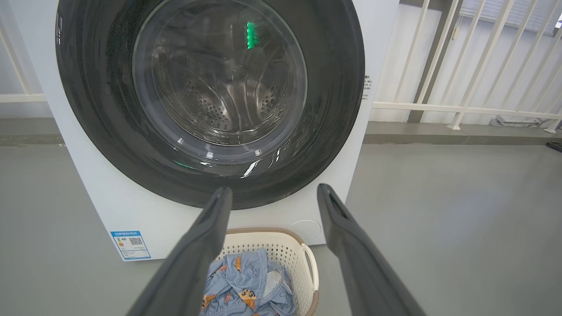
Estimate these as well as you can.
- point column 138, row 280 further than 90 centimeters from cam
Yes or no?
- no
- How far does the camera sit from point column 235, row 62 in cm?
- around 38.8 centimeters
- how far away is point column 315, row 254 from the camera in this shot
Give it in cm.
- around 61.8 centimeters
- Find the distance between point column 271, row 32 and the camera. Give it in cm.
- around 34.9 centimeters
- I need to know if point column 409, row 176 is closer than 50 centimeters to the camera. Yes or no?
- no
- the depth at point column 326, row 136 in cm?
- around 40.6 centimeters
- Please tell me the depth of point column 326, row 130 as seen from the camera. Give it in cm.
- around 40.1 centimeters
